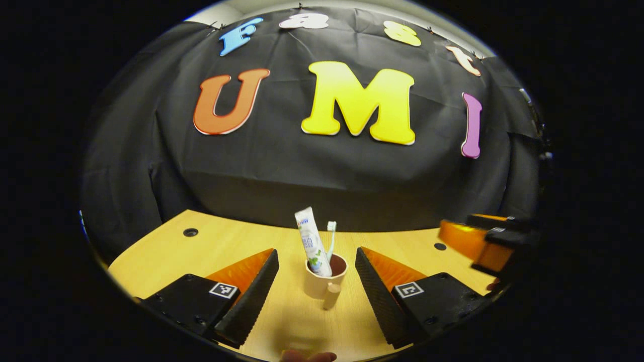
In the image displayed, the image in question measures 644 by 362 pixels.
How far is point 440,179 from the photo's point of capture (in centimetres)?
41.8

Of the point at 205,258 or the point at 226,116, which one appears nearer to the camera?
the point at 205,258

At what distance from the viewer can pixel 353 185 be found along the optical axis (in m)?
0.414

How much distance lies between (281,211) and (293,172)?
132mm

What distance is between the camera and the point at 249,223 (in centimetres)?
43.6

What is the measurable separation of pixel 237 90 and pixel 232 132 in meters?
0.178

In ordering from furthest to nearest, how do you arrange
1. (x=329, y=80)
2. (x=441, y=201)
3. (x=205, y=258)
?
(x=441, y=201) > (x=329, y=80) > (x=205, y=258)

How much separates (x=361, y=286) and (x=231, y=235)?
0.352 metres

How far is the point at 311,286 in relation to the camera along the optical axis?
0.211 meters

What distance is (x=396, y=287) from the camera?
65mm

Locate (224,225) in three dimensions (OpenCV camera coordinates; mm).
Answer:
(-292, 146, 397)

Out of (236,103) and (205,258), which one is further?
(236,103)

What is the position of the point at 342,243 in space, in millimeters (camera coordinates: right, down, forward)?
(57, 189, 401)

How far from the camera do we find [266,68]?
1.240 feet

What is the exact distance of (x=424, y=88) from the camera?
36.7cm

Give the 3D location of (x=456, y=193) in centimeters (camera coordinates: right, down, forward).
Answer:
(50.5, 4.8, 43.6)

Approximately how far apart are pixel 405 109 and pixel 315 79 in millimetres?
289

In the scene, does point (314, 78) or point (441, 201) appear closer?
point (314, 78)

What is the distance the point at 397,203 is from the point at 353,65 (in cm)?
51.1

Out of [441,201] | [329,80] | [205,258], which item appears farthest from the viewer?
[441,201]

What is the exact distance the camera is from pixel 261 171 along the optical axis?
407mm

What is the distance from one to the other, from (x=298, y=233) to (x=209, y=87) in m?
0.657

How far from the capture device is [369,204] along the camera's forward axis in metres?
0.431
